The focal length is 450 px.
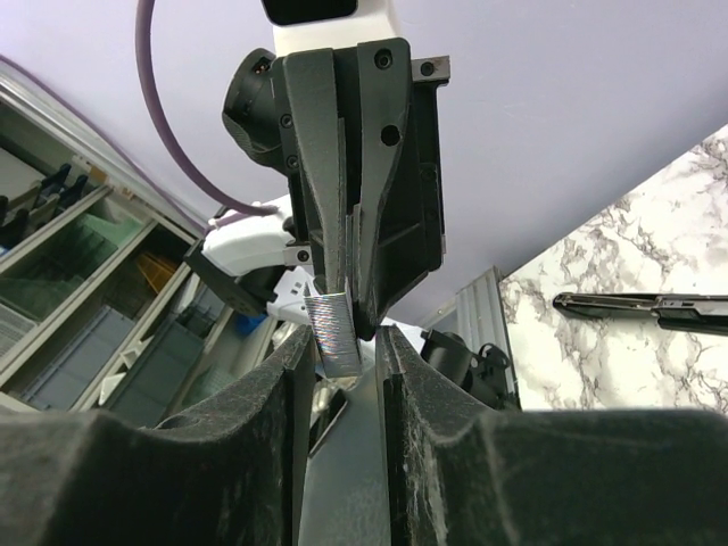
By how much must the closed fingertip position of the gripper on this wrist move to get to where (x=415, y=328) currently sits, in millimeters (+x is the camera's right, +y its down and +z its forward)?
(69, 48, 413)

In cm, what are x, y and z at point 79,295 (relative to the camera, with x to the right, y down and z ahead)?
(-134.1, 9.4, 207.2)

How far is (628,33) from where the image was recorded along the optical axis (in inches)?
22.47

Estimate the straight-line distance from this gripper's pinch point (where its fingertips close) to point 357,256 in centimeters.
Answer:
2.5

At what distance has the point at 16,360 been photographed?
1.752m

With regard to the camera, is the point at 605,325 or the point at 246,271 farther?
the point at 605,325

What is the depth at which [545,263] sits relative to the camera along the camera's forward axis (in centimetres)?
71.1

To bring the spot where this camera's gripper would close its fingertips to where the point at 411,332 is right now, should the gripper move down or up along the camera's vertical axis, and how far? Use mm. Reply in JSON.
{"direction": "down", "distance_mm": 53}

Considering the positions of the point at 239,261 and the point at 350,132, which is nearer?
the point at 350,132

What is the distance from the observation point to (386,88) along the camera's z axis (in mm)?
176

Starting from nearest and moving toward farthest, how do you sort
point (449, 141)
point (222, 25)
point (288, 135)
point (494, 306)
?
1. point (288, 135)
2. point (222, 25)
3. point (449, 141)
4. point (494, 306)

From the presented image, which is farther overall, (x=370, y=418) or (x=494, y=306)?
(x=370, y=418)

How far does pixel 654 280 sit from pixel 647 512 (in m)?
0.591

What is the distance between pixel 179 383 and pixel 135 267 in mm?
767

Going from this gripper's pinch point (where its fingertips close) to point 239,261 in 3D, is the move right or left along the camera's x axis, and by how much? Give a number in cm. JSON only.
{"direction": "left", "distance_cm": 12.9}

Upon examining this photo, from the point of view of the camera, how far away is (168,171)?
0.758 m

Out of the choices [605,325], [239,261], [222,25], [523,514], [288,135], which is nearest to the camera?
[523,514]

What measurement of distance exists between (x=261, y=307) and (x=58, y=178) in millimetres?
2584

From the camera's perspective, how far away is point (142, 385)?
191.9 centimetres

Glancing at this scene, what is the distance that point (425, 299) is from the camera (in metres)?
0.881

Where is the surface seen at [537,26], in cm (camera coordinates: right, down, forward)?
(22.4, -32.4, 57.9)

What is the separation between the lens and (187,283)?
2476mm

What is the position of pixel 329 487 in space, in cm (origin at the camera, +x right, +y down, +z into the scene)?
(-6.7, 38.8, 81.4)

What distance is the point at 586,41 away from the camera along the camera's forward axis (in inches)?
22.91

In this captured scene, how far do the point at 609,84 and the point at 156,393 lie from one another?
1984 millimetres

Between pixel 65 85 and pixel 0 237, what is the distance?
6.388 ft

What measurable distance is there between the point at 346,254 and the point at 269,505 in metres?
0.088
